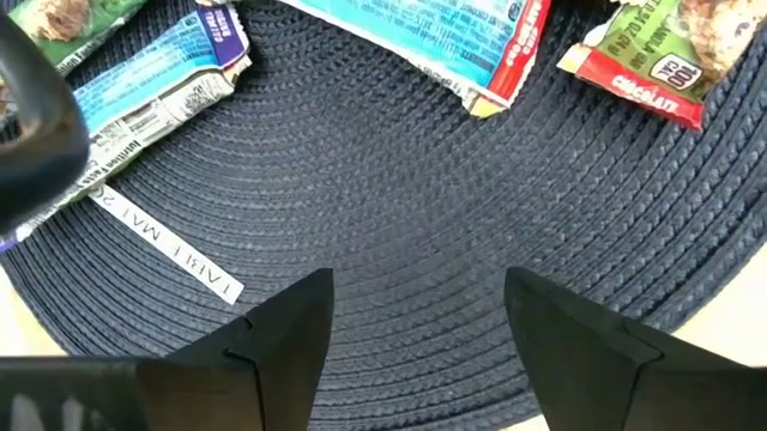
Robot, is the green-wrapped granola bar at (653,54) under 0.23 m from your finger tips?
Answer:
Yes.
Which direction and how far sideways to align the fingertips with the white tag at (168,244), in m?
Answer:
Left by 0.10 m.
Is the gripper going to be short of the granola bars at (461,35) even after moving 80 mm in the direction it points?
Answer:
No.
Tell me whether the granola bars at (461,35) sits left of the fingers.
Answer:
No.
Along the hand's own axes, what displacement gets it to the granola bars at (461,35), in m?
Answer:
Right by 0.01 m, up by 0.07 m and forward by 0.04 m.
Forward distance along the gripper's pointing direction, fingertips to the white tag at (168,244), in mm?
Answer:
Approximately 49 mm.
